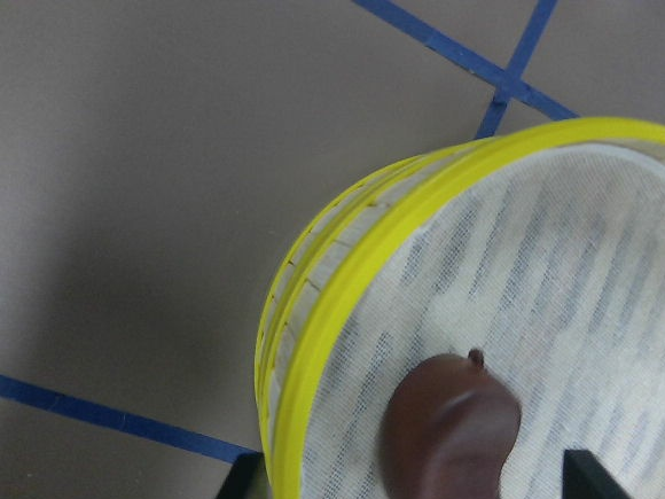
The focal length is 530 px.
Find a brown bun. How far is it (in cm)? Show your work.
Location: (450, 458)
Opposite edges: (381, 429), (508, 456)
Size in pixels = sqrt((508 - 381)^2 + (456 - 429)^2) = 130 px
Real size: about 4.3 cm
Depth = focal length * real size / size in pixels = 530 * 4.3 / 130 = 17.5 cm
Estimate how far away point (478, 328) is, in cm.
20.4
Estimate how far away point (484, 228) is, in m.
0.20
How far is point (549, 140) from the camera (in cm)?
16.3
